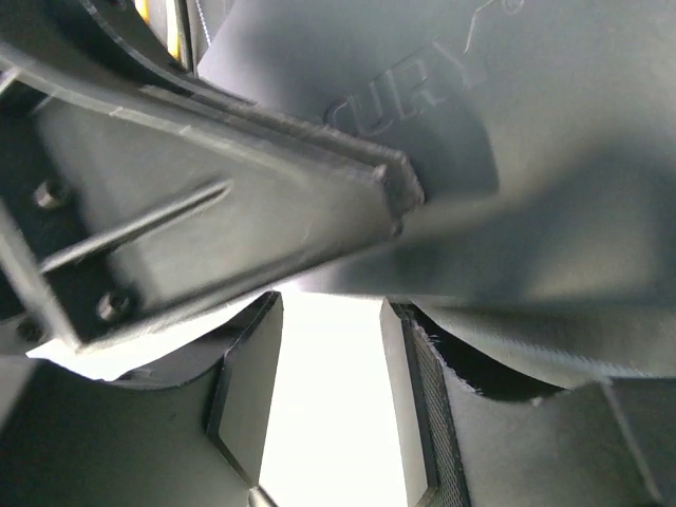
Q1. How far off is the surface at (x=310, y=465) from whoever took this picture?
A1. 31.0 cm

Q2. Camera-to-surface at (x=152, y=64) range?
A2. 10.5 cm

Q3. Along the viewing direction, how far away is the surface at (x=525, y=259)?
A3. 8.2 cm

